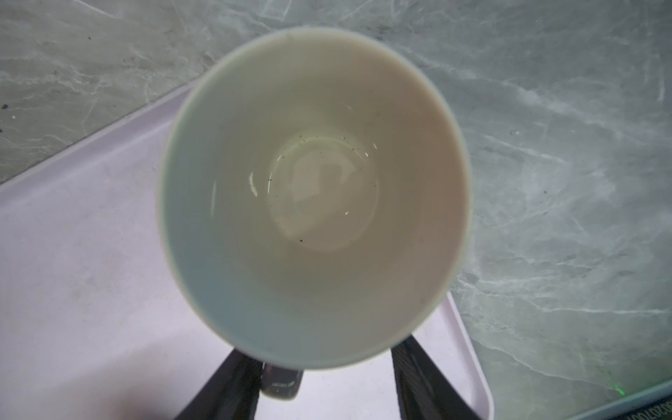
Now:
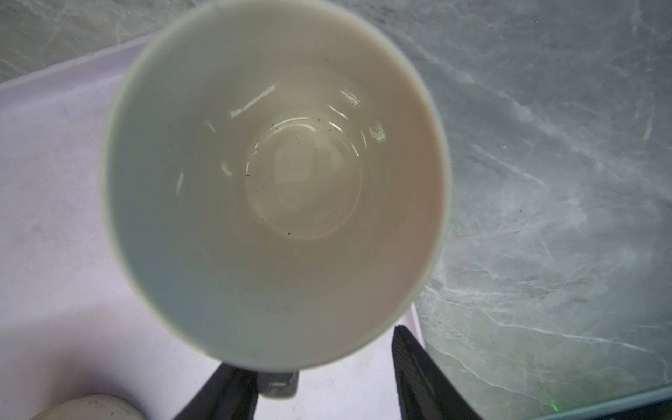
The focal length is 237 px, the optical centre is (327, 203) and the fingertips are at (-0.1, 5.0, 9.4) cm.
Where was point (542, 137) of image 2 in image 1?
[553, 117]
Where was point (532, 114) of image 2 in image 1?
[539, 96]
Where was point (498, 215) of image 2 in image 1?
[523, 200]
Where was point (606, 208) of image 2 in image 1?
[633, 175]
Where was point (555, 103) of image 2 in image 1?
[560, 82]
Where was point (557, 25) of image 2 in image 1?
[548, 10]
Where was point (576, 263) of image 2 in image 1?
[613, 235]
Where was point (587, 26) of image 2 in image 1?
[578, 6]
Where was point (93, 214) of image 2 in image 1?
[139, 259]
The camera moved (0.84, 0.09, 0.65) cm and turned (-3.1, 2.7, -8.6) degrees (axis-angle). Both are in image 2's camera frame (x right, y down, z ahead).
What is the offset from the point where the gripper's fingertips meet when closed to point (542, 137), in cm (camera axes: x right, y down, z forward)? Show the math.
In image 1: (553, 117)
Lens distortion: small
With the camera's turn undone = (553, 117) rotated by (3.1, -2.7, 8.6) degrees = (547, 140)
Disparity in x = 547 - 542 = 5 px, too small to triangulate
Depth by eye ≈ 14.5 cm
Right of the camera ≈ 13.2 cm
Down from the camera ≈ -3.8 cm
Offset = (right, down, depth) - fingertips = (13.2, -3.8, 14.5) - (-0.1, 5.0, 9.4) = (13.3, -8.8, 5.1) cm
Would the fingertips close on that exact spot? no
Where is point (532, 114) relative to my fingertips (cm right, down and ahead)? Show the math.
In image 1: (539, 96)
Lens distortion: small
With the camera's turn undone = (539, 96) rotated by (3.1, -2.7, 8.6) degrees = (538, 117)
Disparity in x = 538 - 532 = 6 px, too small to triangulate
Depth by eye ≈ 14.3 cm
Right of the camera ≈ 12.4 cm
Down from the camera ≈ -5.0 cm
Offset = (right, down, depth) - fingertips = (12.4, -5.0, 14.3) - (-0.1, 5.0, 9.4) = (12.5, -10.0, 4.9) cm
Would the fingertips close on that exact spot? no
